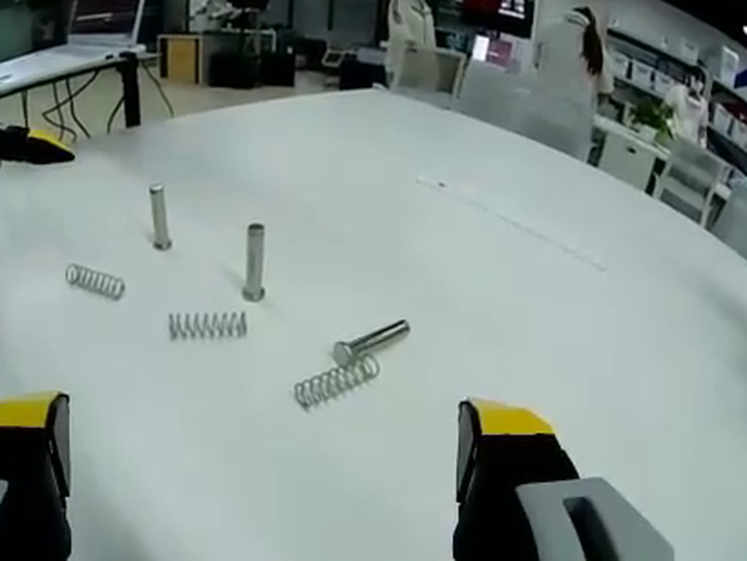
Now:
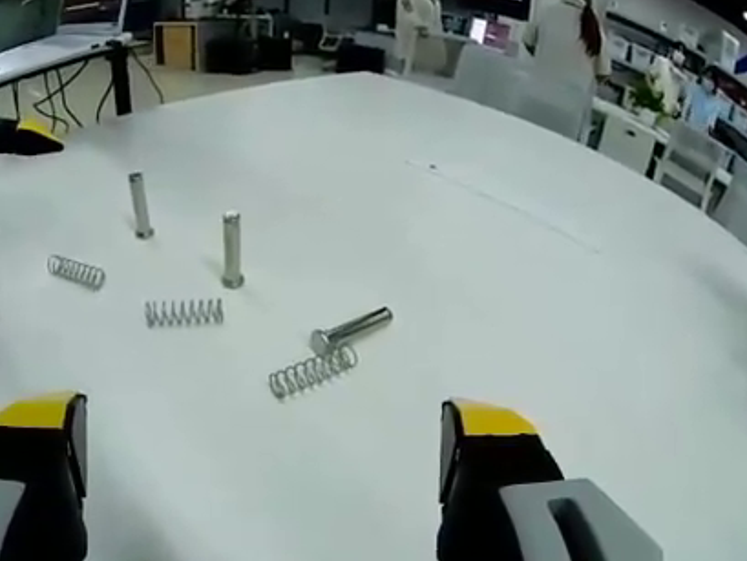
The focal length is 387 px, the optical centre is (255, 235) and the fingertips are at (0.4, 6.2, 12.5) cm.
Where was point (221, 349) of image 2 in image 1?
[243, 362]
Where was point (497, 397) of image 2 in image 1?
[512, 400]
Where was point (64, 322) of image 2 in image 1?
[82, 332]
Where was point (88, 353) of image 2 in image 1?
[106, 364]
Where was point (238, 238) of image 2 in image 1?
[261, 250]
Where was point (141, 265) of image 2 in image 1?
[160, 276]
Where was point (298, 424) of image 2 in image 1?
[316, 435]
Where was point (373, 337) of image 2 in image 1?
[392, 348]
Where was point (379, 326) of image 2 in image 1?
[397, 338]
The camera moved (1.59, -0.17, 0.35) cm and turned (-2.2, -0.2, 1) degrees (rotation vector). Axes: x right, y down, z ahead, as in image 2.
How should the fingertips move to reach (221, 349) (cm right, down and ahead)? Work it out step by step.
Match in image 1: (243, 362)
Lens distortion: small
Corrected for the turn = (243, 362) rotated by (2.2, 0.2, -1) degrees = (247, 346)
Disparity in x = 247 - 221 = 26 px
Pixels from centre = 247 - 255 = -8 px
Depth = (focal length * move right - pixels from centre * move ahead) / disparity = (387 * 1.59 - (-8) * 0.35) / 26 = (615.33 - (-2.8)) / 26 = 618.13 / 26 = 23.8 cm
Right of the camera: about -2.1 cm
Down from the camera: about 7.3 cm
From the fingertips = (right, down, depth) - fingertips = (-2.1, 7.3, 23.8) - (0.4, 6.2, 12.5) = (-2.5, 1.1, 11.3) cm
If I closed now, would that point be between the fingertips? no
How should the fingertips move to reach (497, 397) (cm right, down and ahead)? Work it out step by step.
Match in image 1: (512, 400)
Lens distortion: too large to triangulate
Depth by eye: about 19.4 cm
Right of the camera: about 15.3 cm
Down from the camera: about 10.2 cm
From the fingertips = (right, down, depth) - fingertips = (15.3, 10.2, 19.4) - (0.4, 6.2, 12.5) = (14.9, 4.0, 6.9) cm
If I closed now, would that point be between the fingertips? no
